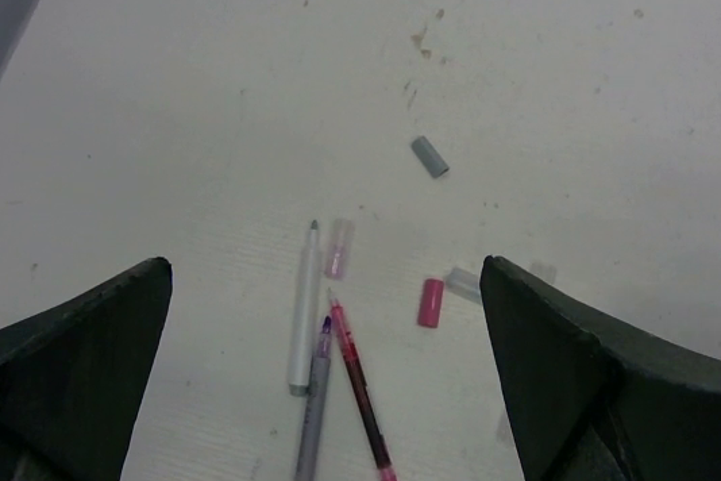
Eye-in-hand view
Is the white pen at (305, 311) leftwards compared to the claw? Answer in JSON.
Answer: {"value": true}
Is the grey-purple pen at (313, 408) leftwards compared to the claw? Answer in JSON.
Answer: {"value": true}
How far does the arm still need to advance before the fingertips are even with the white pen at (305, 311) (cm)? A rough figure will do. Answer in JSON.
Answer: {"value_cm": 8}
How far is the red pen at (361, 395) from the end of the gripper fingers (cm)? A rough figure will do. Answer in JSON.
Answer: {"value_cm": 20}
